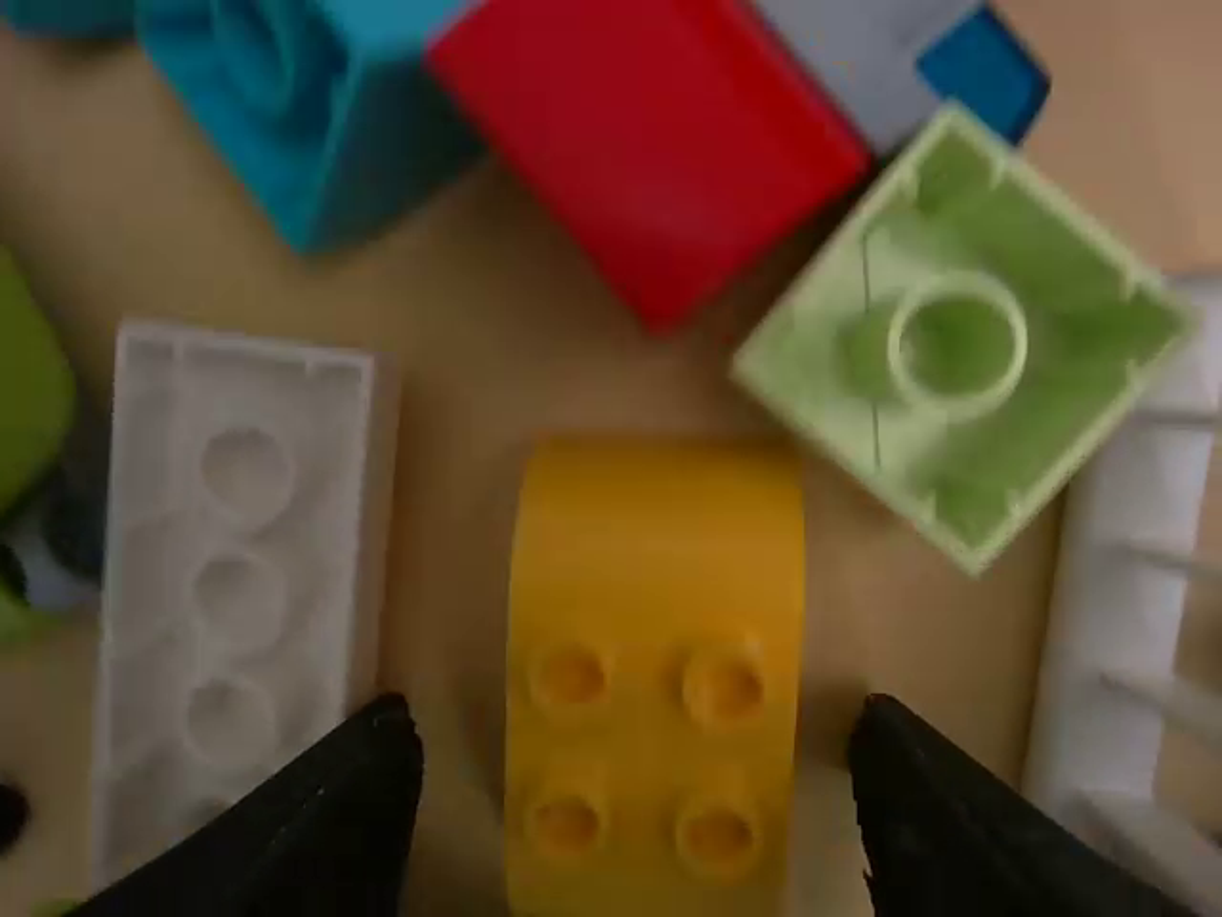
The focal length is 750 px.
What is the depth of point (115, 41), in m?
0.10
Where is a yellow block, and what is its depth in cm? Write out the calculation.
Position in the image: (659, 554)
Edges: (509, 677), (797, 683)
Apparent size = √((797 - 509)² + (683 - 677)²) = 288 px
Physical size ≈ 3.0 cm
Distance = focal length × physical size / apparent size = 750 × 3.0 / 288 = 7.8 cm
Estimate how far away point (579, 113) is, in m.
0.07
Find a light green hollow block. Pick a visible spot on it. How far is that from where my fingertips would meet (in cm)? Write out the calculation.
Where the fingertips would meet: pixel (631, 736), depth ≈ 9.5 cm
Light green hollow block: pixel (969, 335), depth ≈ 7.7 cm
Ahead = object depth - fingertip depth = 7.7 - 9.5 = -1.8 cm
Right of the fingertips ≈ 3.5 cm
Down from the fingertips ≈ -4.8 cm
Total distance = √(ahead² + right² + down²) = √((-1.8)² + 3.5² + (-4.8)²) = 6.2 cm
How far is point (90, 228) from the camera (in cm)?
10.1
